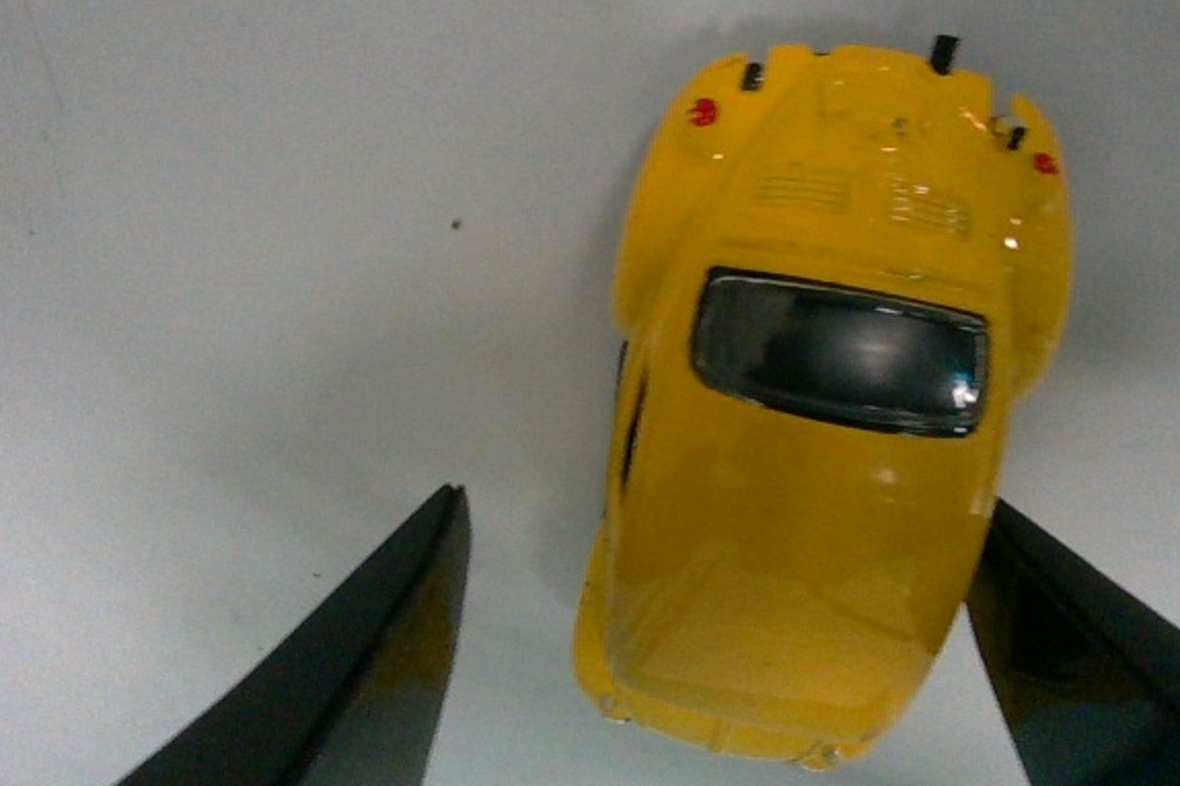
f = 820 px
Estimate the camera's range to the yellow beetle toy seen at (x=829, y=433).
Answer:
Seen from the camera, the yellow beetle toy seen at (x=829, y=433) lies at a depth of 7.3 centimetres.
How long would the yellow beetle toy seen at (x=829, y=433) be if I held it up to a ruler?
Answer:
Lengthwise, the yellow beetle toy seen at (x=829, y=433) comes in at around 8.2 centimetres.
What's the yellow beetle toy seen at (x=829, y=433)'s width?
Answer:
Edge to edge, the yellow beetle toy seen at (x=829, y=433) spans 3.7 centimetres.
